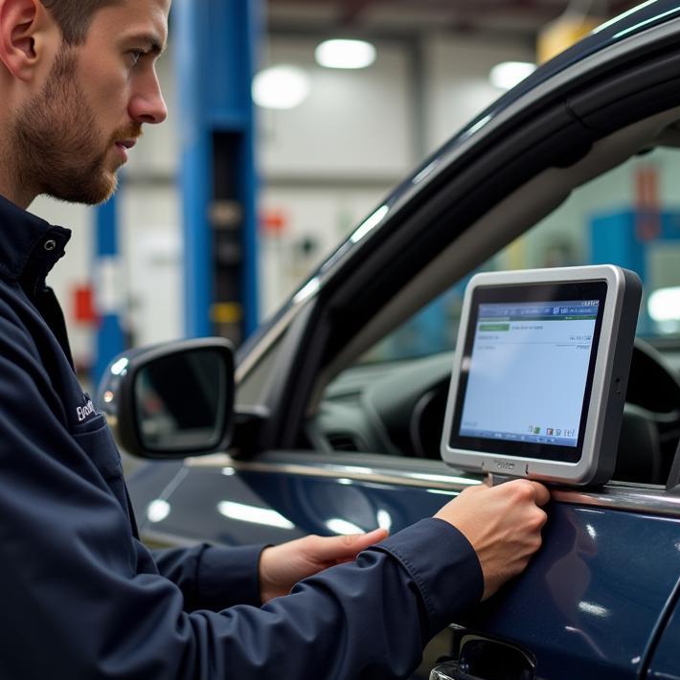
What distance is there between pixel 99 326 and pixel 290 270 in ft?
9.38

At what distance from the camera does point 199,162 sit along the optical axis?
6156 mm

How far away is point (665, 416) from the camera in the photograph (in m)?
2.29

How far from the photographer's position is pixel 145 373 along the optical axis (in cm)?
180

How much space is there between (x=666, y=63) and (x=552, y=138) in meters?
0.20

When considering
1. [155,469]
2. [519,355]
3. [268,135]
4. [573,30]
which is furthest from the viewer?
[268,135]

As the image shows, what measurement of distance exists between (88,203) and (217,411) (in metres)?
0.47

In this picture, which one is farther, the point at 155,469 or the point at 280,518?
the point at 155,469

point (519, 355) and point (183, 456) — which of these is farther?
point (183, 456)

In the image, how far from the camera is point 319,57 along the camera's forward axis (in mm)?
13462

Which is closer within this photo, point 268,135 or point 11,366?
point 11,366

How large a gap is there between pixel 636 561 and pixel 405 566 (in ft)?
0.71

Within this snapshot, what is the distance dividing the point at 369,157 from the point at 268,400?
1264 centimetres

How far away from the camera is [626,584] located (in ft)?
3.13

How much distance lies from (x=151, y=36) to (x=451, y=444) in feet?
1.95

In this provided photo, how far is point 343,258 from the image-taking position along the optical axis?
5.17 feet

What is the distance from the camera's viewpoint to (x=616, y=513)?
1.04 m

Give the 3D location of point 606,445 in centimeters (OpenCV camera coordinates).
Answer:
(27, 11, 108)

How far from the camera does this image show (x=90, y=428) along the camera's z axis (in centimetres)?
110

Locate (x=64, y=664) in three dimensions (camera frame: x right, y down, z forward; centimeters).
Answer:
(-23, 27, 88)

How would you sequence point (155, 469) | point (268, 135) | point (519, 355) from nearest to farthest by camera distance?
point (519, 355) → point (155, 469) → point (268, 135)

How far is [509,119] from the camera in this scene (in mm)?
1312

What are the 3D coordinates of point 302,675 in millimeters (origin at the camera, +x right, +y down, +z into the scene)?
(-35, 311, 980)
